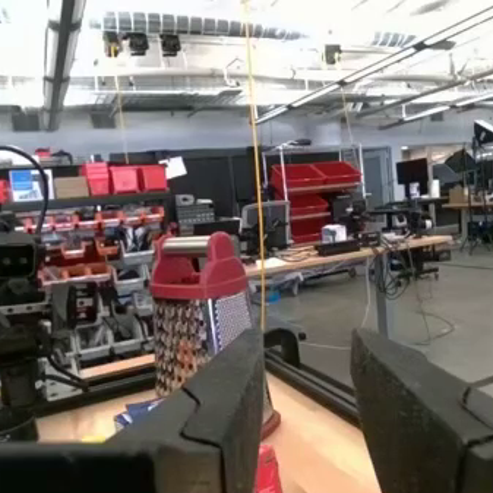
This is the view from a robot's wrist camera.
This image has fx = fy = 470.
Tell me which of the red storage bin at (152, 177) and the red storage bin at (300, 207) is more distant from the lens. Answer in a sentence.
Comparing the red storage bin at (300, 207) and the red storage bin at (152, 177), the more distant object is the red storage bin at (300, 207).
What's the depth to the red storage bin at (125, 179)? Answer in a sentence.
The depth of the red storage bin at (125, 179) is 2269 millimetres.
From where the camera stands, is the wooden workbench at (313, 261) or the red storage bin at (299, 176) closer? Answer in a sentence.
When the wooden workbench at (313, 261) and the red storage bin at (299, 176) are compared by distance to the camera, the closer is the wooden workbench.
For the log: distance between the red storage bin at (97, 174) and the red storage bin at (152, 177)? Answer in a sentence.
The 3D distance between the red storage bin at (97, 174) and the red storage bin at (152, 177) comes to 261 millimetres.
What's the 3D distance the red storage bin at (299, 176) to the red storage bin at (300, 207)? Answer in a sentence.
Measured in 3D, the distance from the red storage bin at (299, 176) to the red storage bin at (300, 207) is 370 millimetres.
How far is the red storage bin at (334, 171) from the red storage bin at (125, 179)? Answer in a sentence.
Measured in 3D, the distance from the red storage bin at (334, 171) to the red storage bin at (125, 179) is 3141 millimetres.
